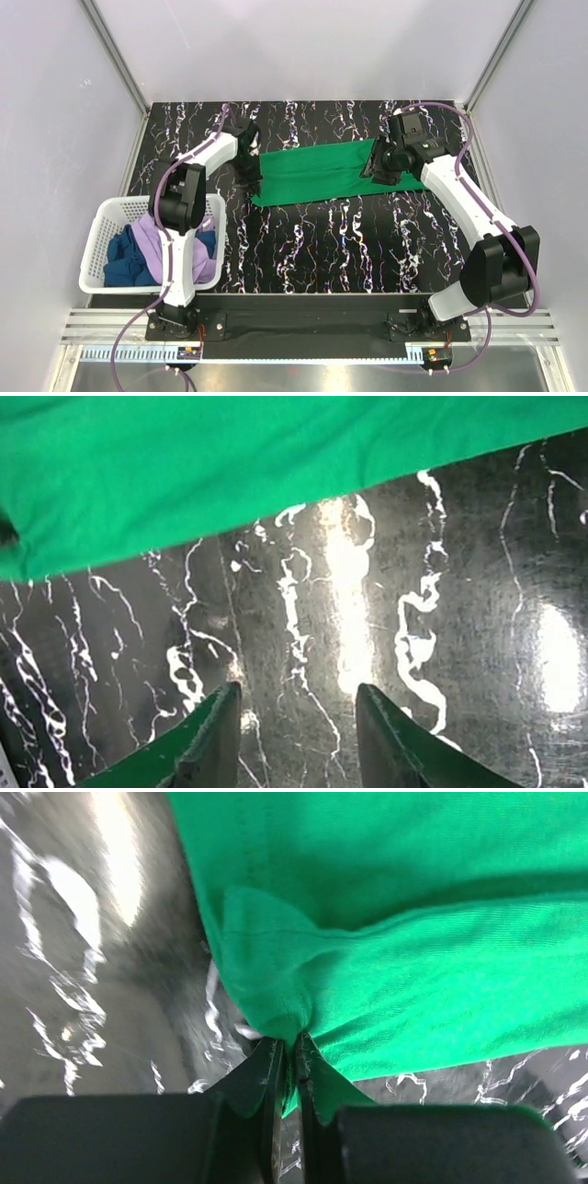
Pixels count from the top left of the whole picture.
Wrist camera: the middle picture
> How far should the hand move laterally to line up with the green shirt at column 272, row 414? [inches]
Left: 0.5in
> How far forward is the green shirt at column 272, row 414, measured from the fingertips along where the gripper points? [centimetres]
About 18.8cm
